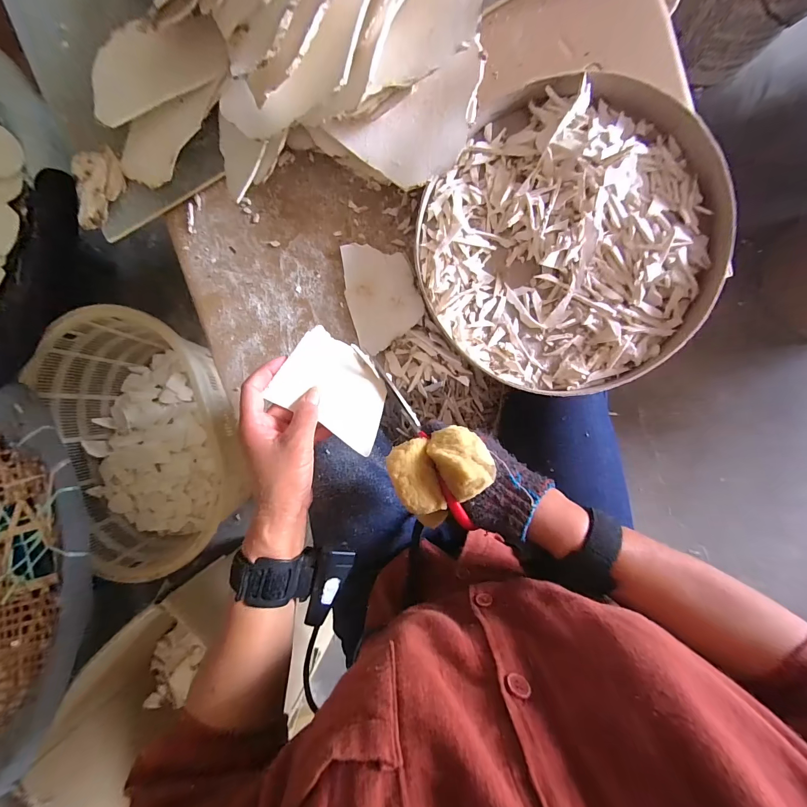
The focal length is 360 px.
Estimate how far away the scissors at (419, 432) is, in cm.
30.9
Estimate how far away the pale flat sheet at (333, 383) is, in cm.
33.2
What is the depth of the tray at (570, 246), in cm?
37.0
